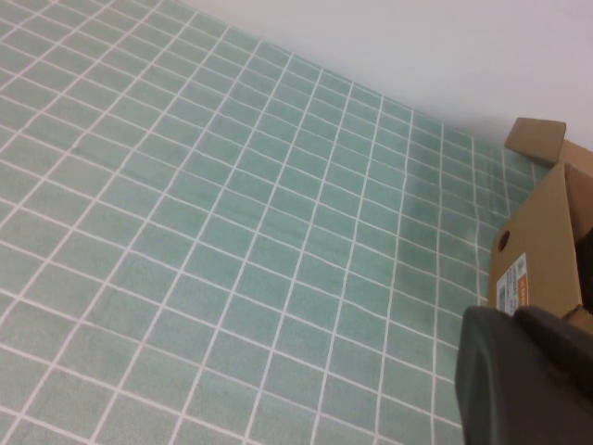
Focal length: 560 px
Operator: Ranking the surface at (114,369) and the surface at (283,240) by distance from the camera, which comes out farther?
Robot: The surface at (283,240)
Operator: How far into the scene is the shoe box at (547,241), counting from the camera in centimetres? No need to be exact.
Robot: 52 cm
Operator: Does the surface at (272,287) sit beyond the 65 cm mark from the camera? Answer yes or no.
Robot: No
Operator: depth of the surface at (159,209)
I need it in centimetres. No need to be exact.
Robot: 52 cm
